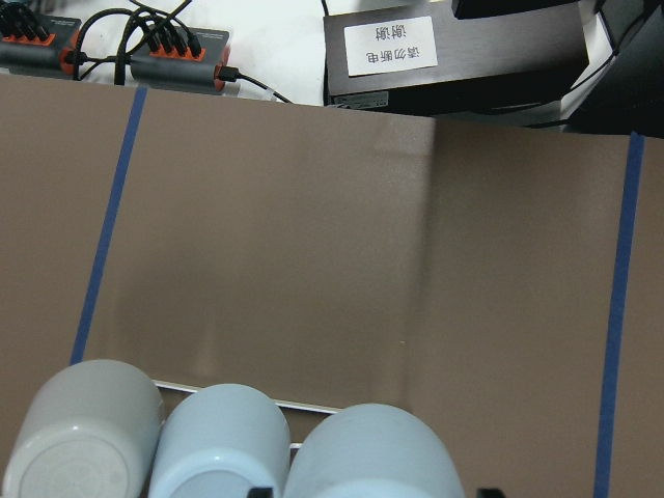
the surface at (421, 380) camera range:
35 cm
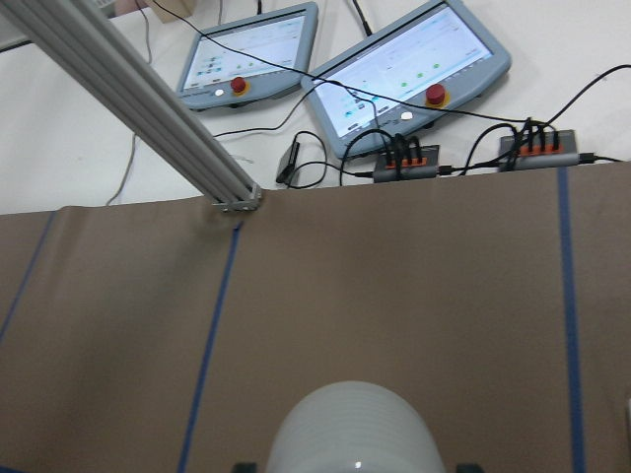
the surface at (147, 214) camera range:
71 cm
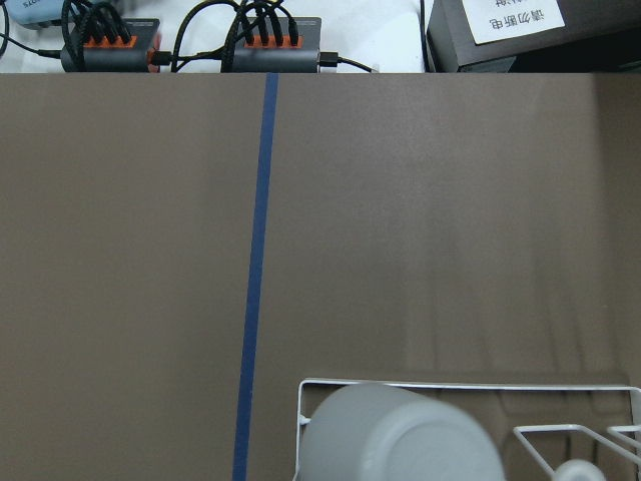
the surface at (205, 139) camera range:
37 cm
